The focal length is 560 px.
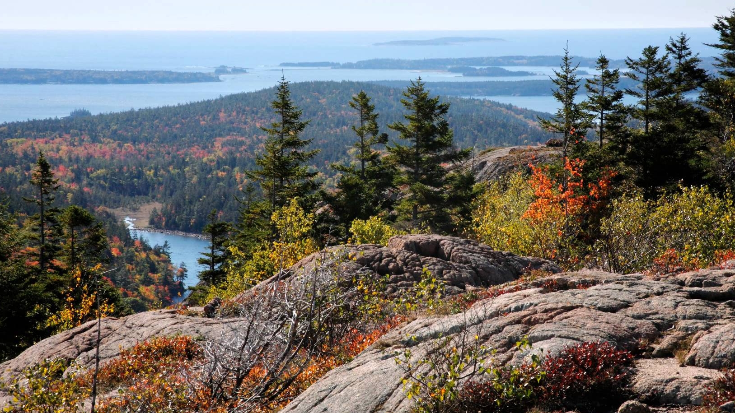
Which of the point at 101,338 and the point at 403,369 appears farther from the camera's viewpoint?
the point at 101,338

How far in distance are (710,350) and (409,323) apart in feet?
23.7

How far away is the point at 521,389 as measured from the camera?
28.3 feet

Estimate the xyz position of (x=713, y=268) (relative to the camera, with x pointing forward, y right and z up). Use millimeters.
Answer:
(14357, 9047, -1631)

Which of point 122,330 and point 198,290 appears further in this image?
point 198,290

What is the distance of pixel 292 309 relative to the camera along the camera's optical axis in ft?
49.4

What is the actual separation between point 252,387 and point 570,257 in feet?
53.0

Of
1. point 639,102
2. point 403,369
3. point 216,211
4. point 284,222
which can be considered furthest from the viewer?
point 216,211

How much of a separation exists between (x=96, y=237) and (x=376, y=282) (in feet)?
139

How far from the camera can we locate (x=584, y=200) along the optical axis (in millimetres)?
40577

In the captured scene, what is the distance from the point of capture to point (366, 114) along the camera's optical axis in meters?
65.9

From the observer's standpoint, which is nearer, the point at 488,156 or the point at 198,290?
the point at 198,290

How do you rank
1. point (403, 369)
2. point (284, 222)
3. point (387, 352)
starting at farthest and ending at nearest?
point (284, 222) > point (387, 352) > point (403, 369)

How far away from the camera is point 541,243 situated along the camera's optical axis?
87.3ft

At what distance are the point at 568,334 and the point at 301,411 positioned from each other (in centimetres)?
562

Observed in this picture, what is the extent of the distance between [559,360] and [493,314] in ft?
11.0

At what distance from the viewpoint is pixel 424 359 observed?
9978mm

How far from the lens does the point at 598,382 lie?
890 cm

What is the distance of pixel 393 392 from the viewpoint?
35.2 feet

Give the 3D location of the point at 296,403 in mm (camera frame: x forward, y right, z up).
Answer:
(12285, -1552, -4300)

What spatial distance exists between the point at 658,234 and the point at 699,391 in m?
15.4

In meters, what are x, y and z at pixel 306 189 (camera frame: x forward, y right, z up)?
(56.02, -6.09, 1.71)

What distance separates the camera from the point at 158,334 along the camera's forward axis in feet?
68.0
